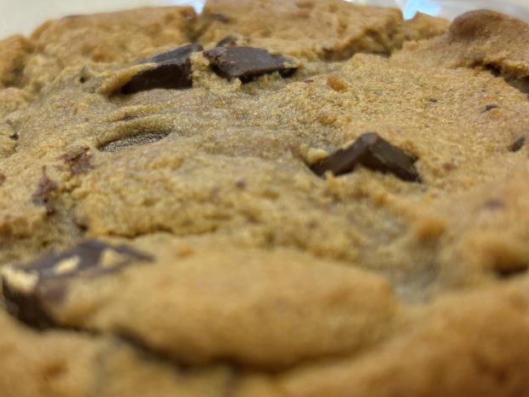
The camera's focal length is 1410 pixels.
[request] Depth check: which is nearer the camera, the point at (500, 233) or the point at (326, 131)?
[reply] the point at (500, 233)
[request] i need the depth for the point at (275, 238)
[reply] around 0.140m
[request] What's the depth to the chocolate chunk seen at (59, 276)?
[reply] around 0.134m
[request] Find the real distance, not the image one, between the chocolate chunk seen at (59, 276) and the point at (326, 131).
[reply] around 0.039m
